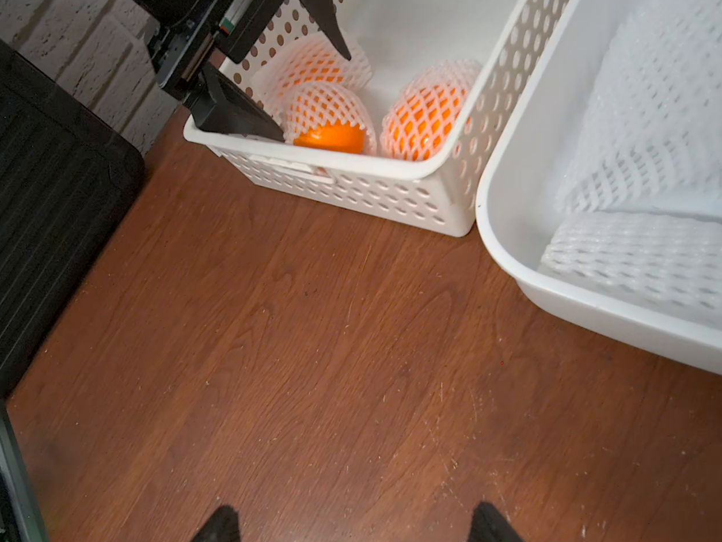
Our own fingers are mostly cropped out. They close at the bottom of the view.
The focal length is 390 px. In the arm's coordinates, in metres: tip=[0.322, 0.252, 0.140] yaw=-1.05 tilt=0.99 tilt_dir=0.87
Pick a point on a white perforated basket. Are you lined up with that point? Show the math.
White perforated basket: pixel (422, 16)
Where the gripper would land if lowered straight down: (475, 516)
Error right in the image ~ 0.001 m
Error up in the image ~ 0.379 m
Image right, in the arm's axes = (cos(yaw), sin(yaw)) = (cos(-1.05), sin(-1.05)) = (0.498, -0.867)
Image up, in the arm's axes = (-sin(yaw), cos(yaw)) = (0.867, 0.498)
Move = error right * image right + error up * image up = 0.001 * (0.498, -0.867) + 0.379 * (0.867, 0.498) = (0.329, 0.188) m
Goal = tip + move = (0.322, 0.252) + (0.329, 0.188) = (0.651, 0.440) m
Length of the move = sqrt(0.329**2 + 0.188**2) = 0.379 m
Lined up (within 0.02 m)? 0.379 >= 0.02, so no
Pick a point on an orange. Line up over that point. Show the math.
Orange: pixel (342, 138)
Where the gripper would land if lowered straight down: (475, 516)
Error right in the image ~ -0.057 m
Error up in the image ~ 0.226 m
Image right, in the arm's axes = (cos(yaw), sin(yaw)) = (cos(-1.05), sin(-1.05)) = (0.498, -0.867)
Image up, in the arm's axes = (-sin(yaw), cos(yaw)) = (0.867, 0.498)
Move = error right * image right + error up * image up = -0.057 * (0.498, -0.867) + 0.226 * (0.867, 0.498) = (0.168, 0.162) m
Goal = tip + move = (0.322, 0.252) + (0.168, 0.162) = (0.490, 0.414) m
Length of the move = sqrt(0.168**2 + 0.162**2) = 0.233 m
Lined up already (within 0.02 m)? 0.233 >= 0.02, so no
